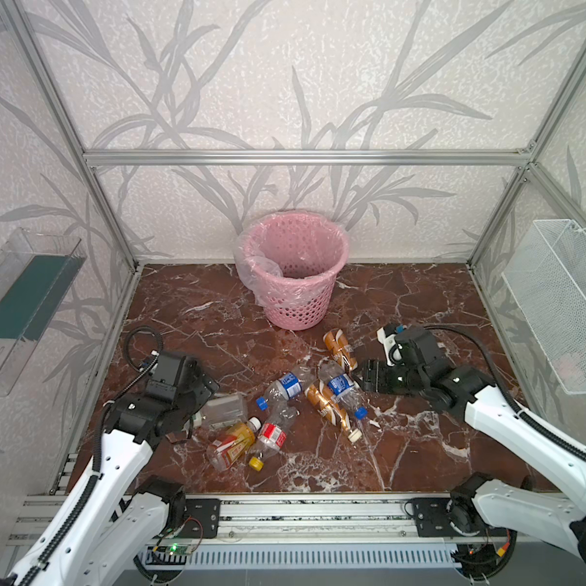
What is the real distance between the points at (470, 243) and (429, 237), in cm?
14.8
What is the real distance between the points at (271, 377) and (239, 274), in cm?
28.8
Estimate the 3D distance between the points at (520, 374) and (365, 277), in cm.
52.6
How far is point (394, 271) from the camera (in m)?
1.221
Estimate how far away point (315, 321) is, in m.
1.039
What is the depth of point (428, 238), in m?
1.228
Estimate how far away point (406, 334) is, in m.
0.655
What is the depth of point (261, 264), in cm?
87.2
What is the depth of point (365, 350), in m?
1.024
